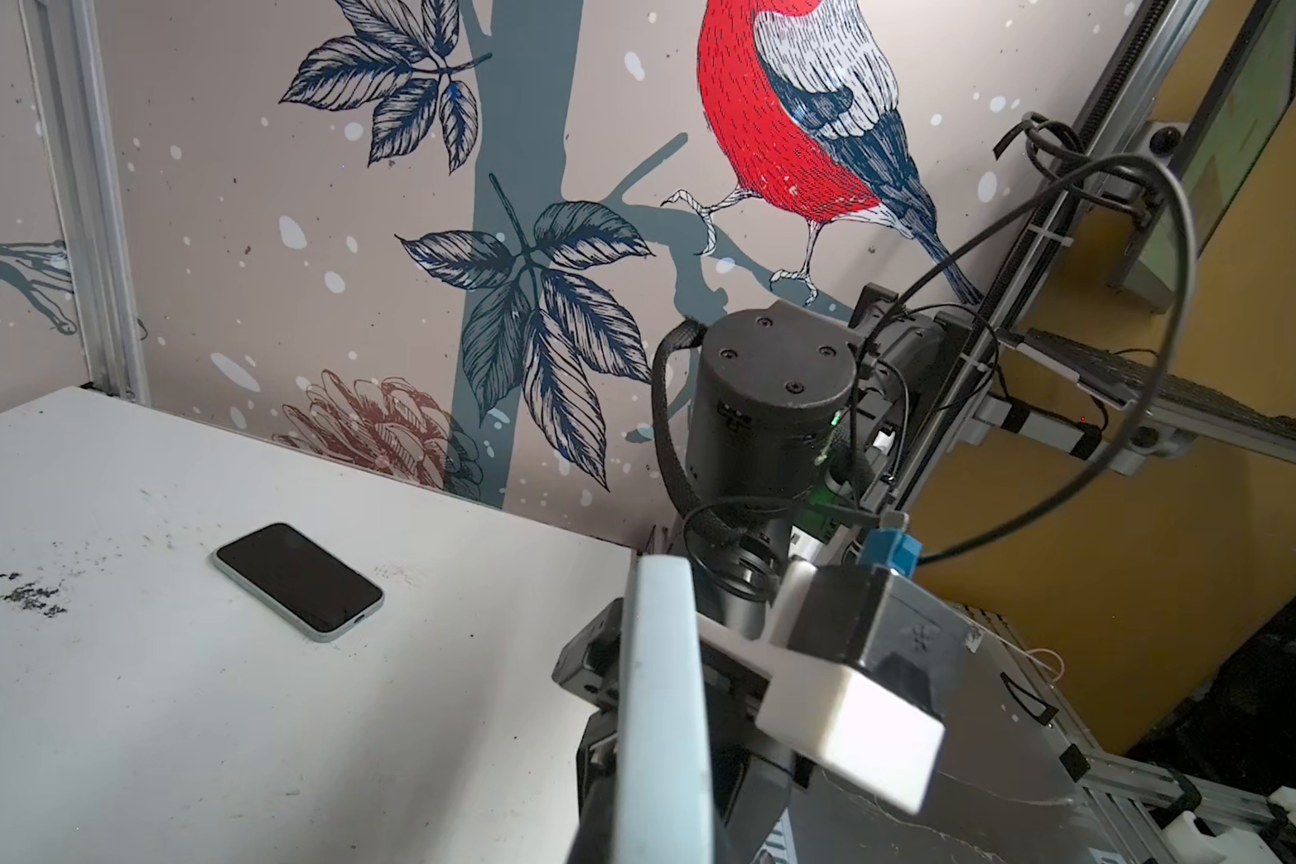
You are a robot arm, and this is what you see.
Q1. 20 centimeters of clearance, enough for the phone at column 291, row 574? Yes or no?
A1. Yes

